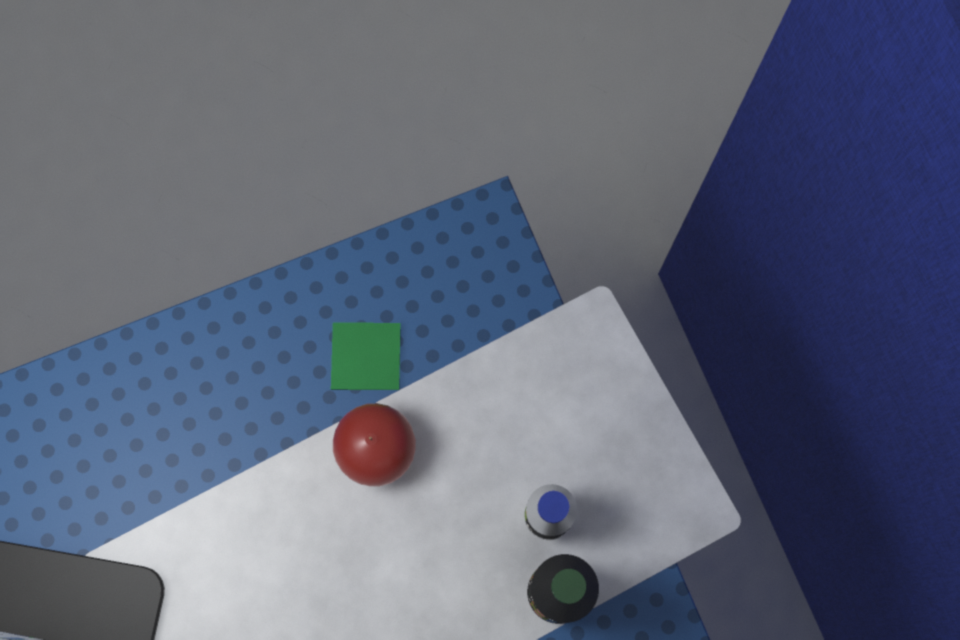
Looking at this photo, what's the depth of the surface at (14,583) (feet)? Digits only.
4
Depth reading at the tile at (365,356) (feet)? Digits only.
5
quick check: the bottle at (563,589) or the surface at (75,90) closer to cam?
bottle at (563,589)
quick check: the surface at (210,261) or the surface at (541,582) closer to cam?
surface at (541,582)
